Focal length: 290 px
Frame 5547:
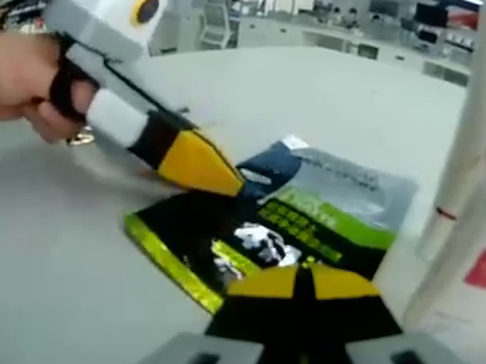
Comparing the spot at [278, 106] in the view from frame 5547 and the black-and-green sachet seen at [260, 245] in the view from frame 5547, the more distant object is the spot at [278, 106] in the view from frame 5547.
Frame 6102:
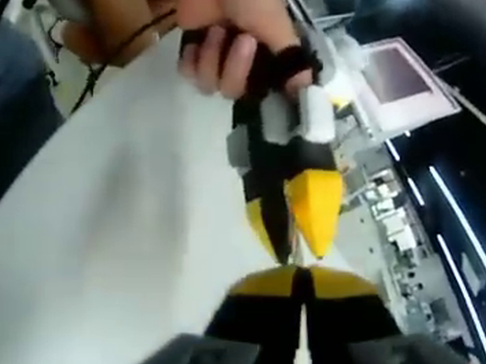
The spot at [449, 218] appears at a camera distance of 163.8 inches.
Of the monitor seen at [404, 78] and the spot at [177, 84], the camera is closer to the spot at [177, 84].
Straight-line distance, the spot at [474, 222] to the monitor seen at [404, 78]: 178.4 inches.
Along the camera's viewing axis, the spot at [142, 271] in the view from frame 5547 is 5.1 inches out.
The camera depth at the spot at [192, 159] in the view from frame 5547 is 6.3 inches.
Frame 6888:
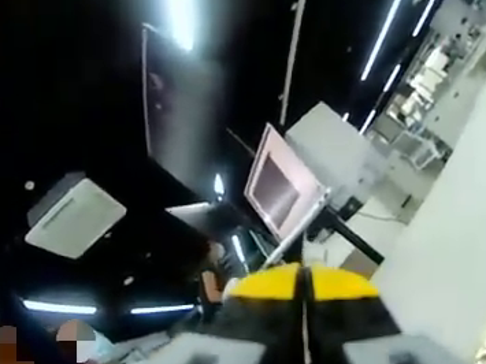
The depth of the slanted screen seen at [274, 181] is 32.8 inches.
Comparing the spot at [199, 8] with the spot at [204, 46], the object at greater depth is the spot at [204, 46].
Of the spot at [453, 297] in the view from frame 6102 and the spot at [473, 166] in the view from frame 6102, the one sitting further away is the spot at [453, 297] in the view from frame 6102.
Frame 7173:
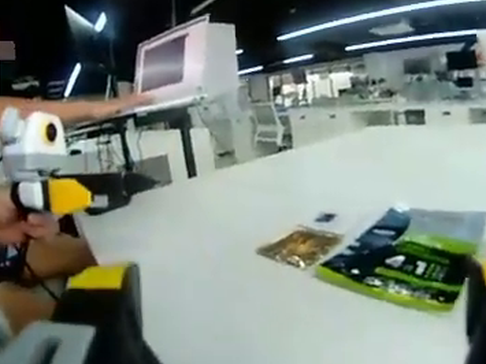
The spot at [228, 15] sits 173.9 inches from the camera.
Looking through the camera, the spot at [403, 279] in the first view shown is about 5.0 inches away.
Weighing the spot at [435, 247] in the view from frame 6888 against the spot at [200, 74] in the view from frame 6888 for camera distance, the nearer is the spot at [435, 247] in the view from frame 6888.
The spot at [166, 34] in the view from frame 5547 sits 145.8 inches from the camera.
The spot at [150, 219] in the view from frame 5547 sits 6.2 inches from the camera.
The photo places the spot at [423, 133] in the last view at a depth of 31.6 inches.
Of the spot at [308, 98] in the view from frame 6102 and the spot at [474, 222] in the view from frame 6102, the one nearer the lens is the spot at [308, 98] in the view from frame 6102.
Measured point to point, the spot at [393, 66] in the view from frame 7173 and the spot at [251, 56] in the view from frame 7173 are 111.1 inches apart.
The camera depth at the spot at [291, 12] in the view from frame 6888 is 110.3 inches.
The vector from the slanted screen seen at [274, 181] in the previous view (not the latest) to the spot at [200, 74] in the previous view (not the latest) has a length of 14.4 inches.
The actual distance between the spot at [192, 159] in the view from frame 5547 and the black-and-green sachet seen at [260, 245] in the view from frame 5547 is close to 2.3 inches.
